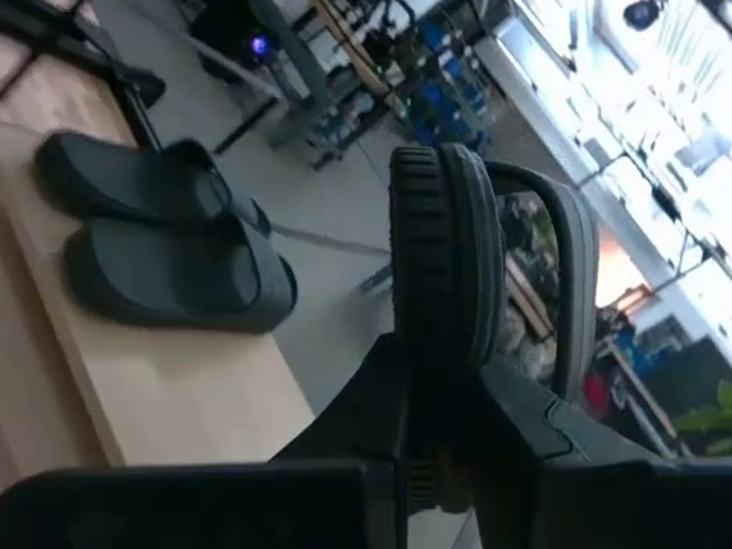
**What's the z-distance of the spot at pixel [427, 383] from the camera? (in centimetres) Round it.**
9 centimetres

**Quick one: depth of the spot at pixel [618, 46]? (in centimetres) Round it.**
384 centimetres

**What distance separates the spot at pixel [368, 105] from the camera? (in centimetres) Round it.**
367 centimetres

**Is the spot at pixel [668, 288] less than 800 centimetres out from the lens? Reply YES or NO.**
YES

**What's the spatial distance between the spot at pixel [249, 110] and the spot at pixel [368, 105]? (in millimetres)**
852 millimetres

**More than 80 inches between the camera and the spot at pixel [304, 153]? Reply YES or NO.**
YES

